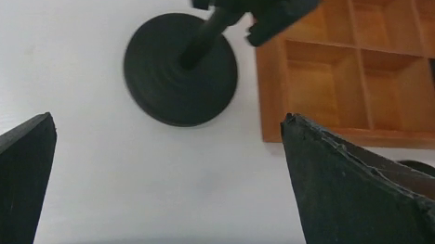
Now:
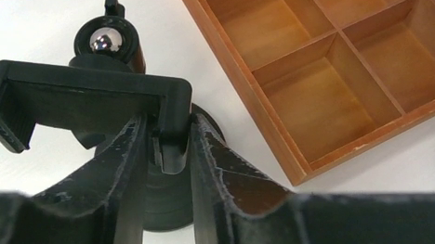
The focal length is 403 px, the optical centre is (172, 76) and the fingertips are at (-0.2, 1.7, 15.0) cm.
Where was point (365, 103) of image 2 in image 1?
[341, 111]
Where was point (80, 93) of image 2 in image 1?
out of view
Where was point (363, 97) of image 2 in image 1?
[342, 106]
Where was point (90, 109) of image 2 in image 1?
out of view
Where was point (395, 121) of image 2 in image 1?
[362, 129]
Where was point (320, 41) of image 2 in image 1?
[341, 47]
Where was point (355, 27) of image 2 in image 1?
[368, 53]
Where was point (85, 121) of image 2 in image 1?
out of view
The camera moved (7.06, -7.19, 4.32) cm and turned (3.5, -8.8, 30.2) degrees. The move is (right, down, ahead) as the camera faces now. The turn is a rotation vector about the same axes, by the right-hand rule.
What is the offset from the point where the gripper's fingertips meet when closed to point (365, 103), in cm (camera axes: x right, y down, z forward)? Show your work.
Match in image 1: (341, 111)
Lens distortion: small
Corrected for the turn = (341, 111) rotated by (-3.5, 8.8, -30.2) degrees = (417, 24)
Shift in y = 24 - 103 = -79 px
Pixels from centre = 24 - 76 = -52 px
Depth = (focal length * move down - pixels from centre * move ahead) / shift = (403 * (-7.19) - (-52) * 4.32) / (-79) = (-2897.57 - (-224.64)) / (-79) = -2672.93 / (-79) = 33.8 cm
Right of the camera = (x - centre x) * depth / focal length = (365 - 172) * 33.8 / 403 = 16.2 cm
Down from the camera = (y - centre y) * depth / focal length = (103 - 76) * 33.8 / 403 = 2.3 cm
From the fingertips = (right, down, depth) - fingertips = (16.2, 2.3, 33.8) - (-0.2, 1.7, 15.0) = (16.4, 0.6, 18.8) cm
Between the fingers? no
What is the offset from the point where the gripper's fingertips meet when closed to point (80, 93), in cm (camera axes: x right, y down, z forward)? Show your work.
Match in image 1: out of view, so can't triangulate
Depth: about 13.9 cm
Right of the camera = (x - centre x) * depth / focal length = (80 - 172) * 13.9 / 403 = -3.2 cm
Down from the camera = (y - centre y) * depth / focal length = (93 - 76) * 13.9 / 403 = 0.6 cm
From the fingertips = (right, down, depth) - fingertips = (-3.2, 0.6, 13.9) - (-0.2, 1.7, 15.0) = (-3.0, -1.1, -1.1) cm
Between the fingers? maybe
